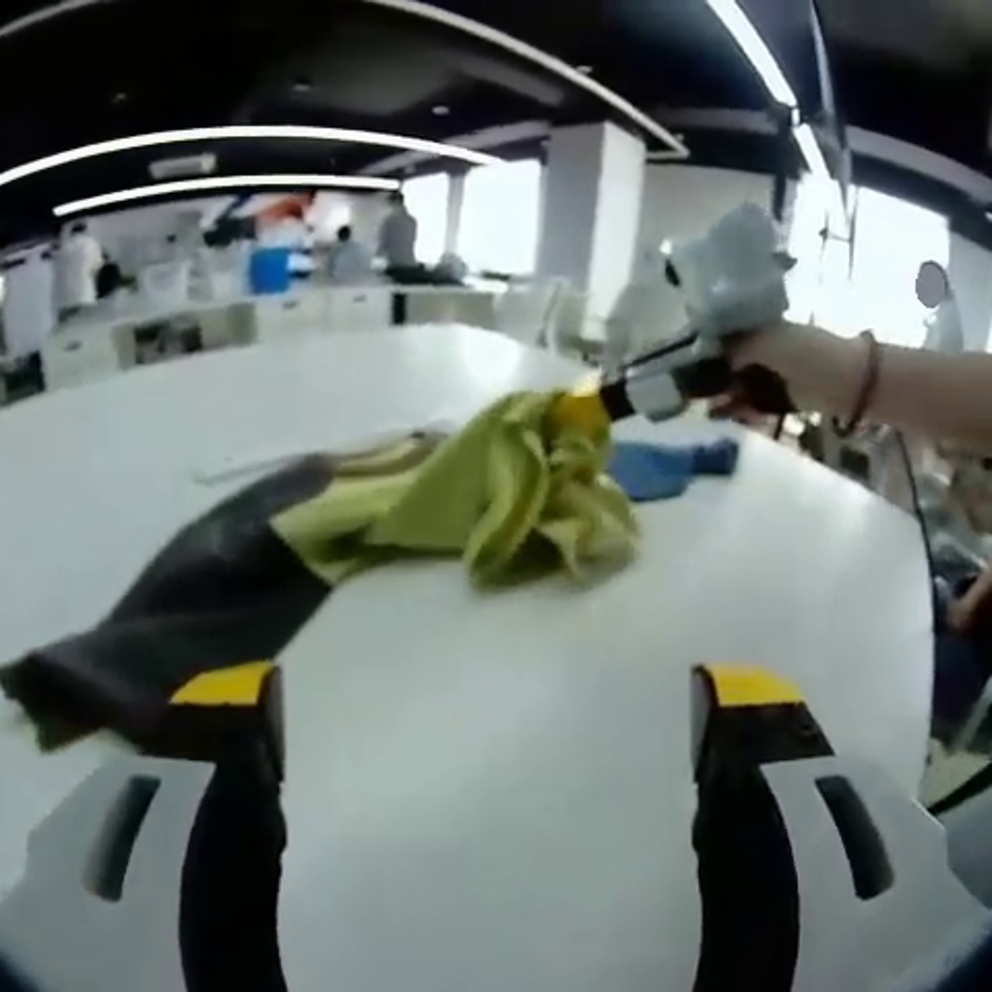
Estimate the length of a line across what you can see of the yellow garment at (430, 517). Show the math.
Physical span: about 20.6 cm
Opposite edges: (303, 556), (604, 466)
Span in the image = sqrt((604 - 303)^2 + (556 - 466)^2) = 314 px
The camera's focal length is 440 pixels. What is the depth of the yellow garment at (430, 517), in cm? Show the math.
Distance from the camera = focal length * physical span / span in the image = 440 * 20.6 / 314 = 28.9 cm
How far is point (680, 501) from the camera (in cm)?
39.8
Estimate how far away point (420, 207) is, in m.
5.283
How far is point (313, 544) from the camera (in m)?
0.252
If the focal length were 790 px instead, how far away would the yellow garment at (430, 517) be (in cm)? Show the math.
Distance from the camera = focal length * physical span / span in the image = 790 * 20.6 / 314 = 51.8 cm
